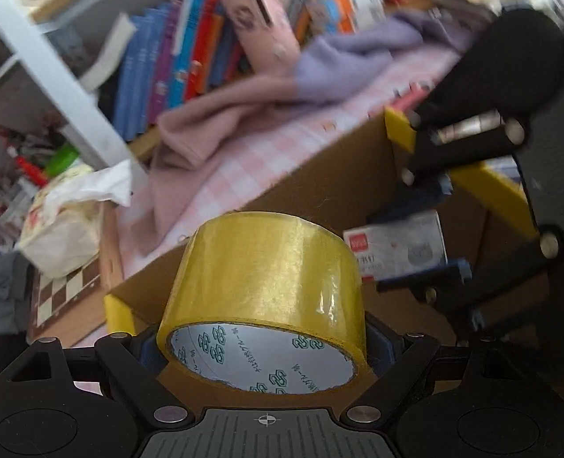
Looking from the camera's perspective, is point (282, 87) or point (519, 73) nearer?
point (519, 73)

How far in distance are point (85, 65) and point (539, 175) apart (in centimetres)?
75.1

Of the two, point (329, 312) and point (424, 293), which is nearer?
point (329, 312)

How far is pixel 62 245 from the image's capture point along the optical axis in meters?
0.312

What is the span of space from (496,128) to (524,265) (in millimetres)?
50

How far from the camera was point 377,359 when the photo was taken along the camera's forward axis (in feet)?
0.360

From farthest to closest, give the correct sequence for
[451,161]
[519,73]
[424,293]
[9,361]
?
1. [9,361]
2. [424,293]
3. [451,161]
4. [519,73]

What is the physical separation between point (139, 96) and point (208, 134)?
7.66 inches

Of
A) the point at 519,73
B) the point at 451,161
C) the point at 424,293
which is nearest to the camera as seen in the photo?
the point at 519,73

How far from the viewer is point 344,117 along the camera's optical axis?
429 mm

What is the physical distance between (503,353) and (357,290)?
0.195 feet

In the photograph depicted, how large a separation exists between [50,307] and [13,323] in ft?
0.577

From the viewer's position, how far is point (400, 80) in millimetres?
445

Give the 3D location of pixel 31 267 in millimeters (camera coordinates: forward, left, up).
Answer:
(437, 423, -63)

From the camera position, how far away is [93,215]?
0.336m

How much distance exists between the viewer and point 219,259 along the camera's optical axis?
4.17 inches

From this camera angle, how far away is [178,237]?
0.391 meters

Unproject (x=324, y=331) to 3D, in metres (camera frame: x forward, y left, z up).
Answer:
(0.096, -0.013, -0.031)

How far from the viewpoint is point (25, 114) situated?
53.3 centimetres

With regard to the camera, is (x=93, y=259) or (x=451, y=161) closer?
(x=451, y=161)

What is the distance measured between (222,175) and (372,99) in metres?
0.240

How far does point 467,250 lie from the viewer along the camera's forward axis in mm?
213

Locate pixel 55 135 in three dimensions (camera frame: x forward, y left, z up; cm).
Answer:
(51.5, 43.9, 18.7)
